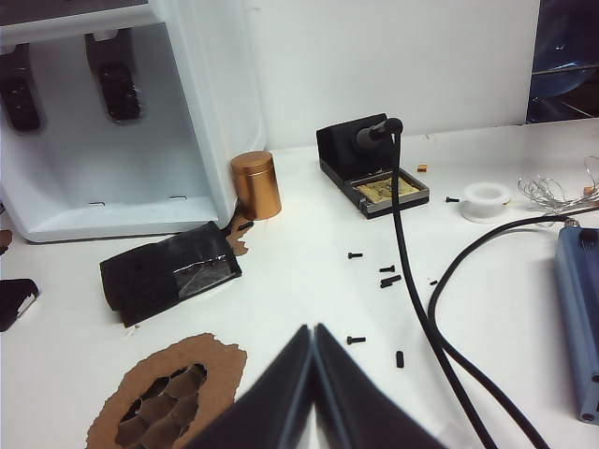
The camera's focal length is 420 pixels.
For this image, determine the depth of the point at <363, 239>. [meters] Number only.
0.41
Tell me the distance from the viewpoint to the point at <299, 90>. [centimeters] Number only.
62
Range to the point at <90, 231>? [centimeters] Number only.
48
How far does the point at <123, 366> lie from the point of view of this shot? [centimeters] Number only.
32
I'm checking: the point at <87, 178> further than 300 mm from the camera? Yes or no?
Yes
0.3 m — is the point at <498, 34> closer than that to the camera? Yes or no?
No
